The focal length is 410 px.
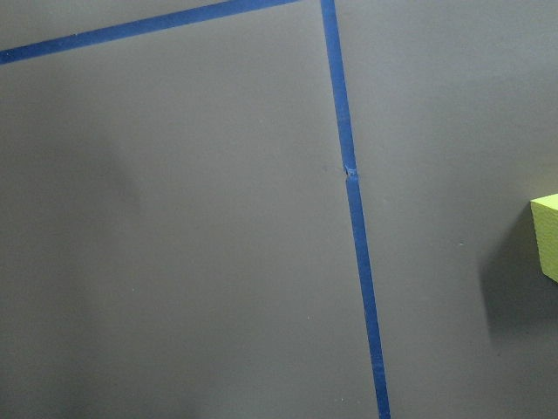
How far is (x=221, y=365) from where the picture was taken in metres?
0.348

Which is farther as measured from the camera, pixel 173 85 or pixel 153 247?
pixel 153 247

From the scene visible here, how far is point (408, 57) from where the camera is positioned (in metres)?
0.293

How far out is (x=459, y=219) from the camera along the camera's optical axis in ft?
1.026

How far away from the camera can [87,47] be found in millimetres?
305

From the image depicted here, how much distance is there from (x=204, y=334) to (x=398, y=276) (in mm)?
169

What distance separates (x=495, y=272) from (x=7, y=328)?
41.4 cm

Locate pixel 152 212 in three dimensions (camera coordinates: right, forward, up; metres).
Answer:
(-0.102, 0.326, -0.001)

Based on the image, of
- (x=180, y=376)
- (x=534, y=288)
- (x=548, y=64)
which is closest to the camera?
(x=548, y=64)

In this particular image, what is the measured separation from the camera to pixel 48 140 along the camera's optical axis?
32.1cm

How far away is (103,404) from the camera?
36.2 cm

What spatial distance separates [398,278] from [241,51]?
0.213 meters

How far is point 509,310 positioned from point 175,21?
34.1 centimetres

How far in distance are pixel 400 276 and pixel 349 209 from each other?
69 mm

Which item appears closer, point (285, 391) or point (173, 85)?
point (173, 85)

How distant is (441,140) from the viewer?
0.302 metres

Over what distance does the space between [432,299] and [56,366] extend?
0.329 meters

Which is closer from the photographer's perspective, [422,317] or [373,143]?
[373,143]

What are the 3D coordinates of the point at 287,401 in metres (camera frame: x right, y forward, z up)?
(0.007, 0.350, -0.163)

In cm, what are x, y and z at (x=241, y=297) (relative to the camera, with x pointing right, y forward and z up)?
(-3.2, 33.5, -7.0)

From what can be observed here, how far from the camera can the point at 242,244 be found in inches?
12.86

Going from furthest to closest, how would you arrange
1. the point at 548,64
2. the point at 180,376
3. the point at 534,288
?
the point at 180,376
the point at 534,288
the point at 548,64

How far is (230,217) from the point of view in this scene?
0.323 m
